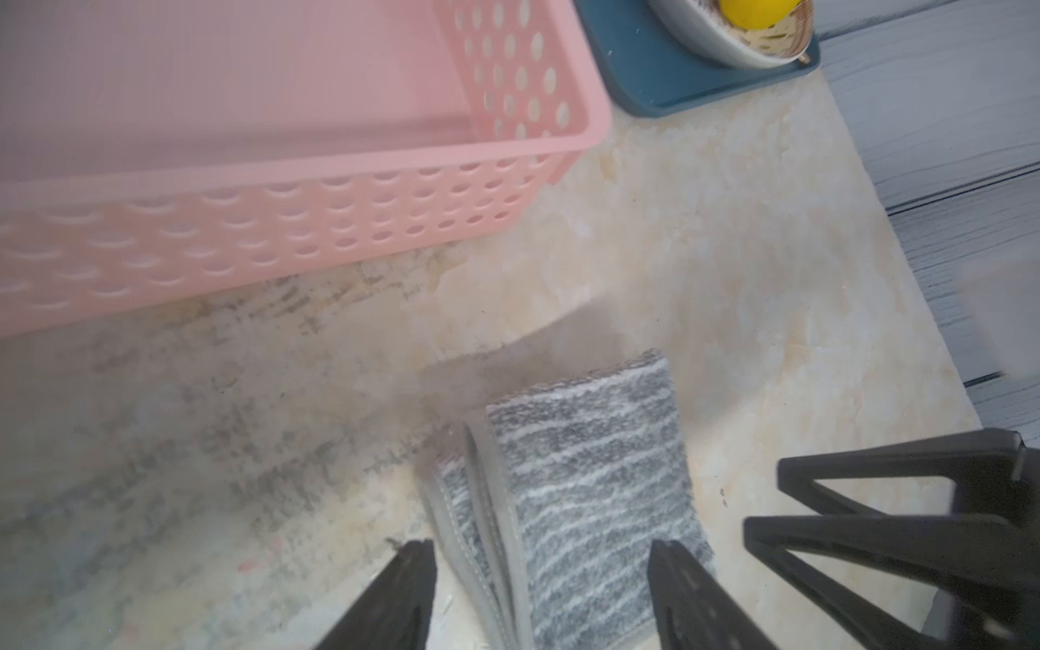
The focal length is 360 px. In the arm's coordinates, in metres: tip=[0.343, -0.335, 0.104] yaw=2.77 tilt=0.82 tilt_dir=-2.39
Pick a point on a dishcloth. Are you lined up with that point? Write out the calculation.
Dishcloth: pixel (554, 481)
Spot straight below the gripper: (462, 501)
Offset right in the image ≈ 0.037 m
Offset up in the image ≈ 0.008 m
Image right, in the arm's axes = (cos(yaw), sin(yaw)) = (cos(2.77), sin(2.77)) = (-0.932, 0.363)
Image up, in the arm's axes = (-sin(yaw), cos(yaw)) = (-0.363, -0.932)
Move = offset right × image right + offset up × image up = 0.037 × (-0.932, 0.363) + 0.008 × (-0.363, -0.932) = (-0.037, 0.006) m
New position = tip + move = (0.343, -0.335) + (-0.037, 0.006) = (0.306, -0.329) m
Distance to move = √((-0.037)² + 0.006²) = 0.037 m
Lined up (within 0.02 m)? 0.037 ≥ 0.02, so no
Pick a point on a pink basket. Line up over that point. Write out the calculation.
Pink basket: pixel (229, 143)
Spot straight below the gripper: (462, 501)
Offset right in the image ≈ -0.105 m
Offset up in the image ≈ 0.143 m
Image right, in the arm's axes = (cos(yaw), sin(yaw)) = (cos(2.77), sin(2.77)) = (-0.932, 0.363)
Image up, in the arm's axes = (-sin(yaw), cos(yaw)) = (-0.363, -0.932)
Move = offset right × image right + offset up × image up = -0.105 × (-0.932, 0.363) + 0.143 × (-0.363, -0.932) = (0.046, -0.171) m
New position = tip + move = (0.343, -0.335) + (0.046, -0.171) = (0.389, -0.506) m
Distance to move = √(0.046² + (-0.171)²) = 0.177 m
Lined up before the move (within 0.02 m)? 0.177 ≥ 0.02, so no
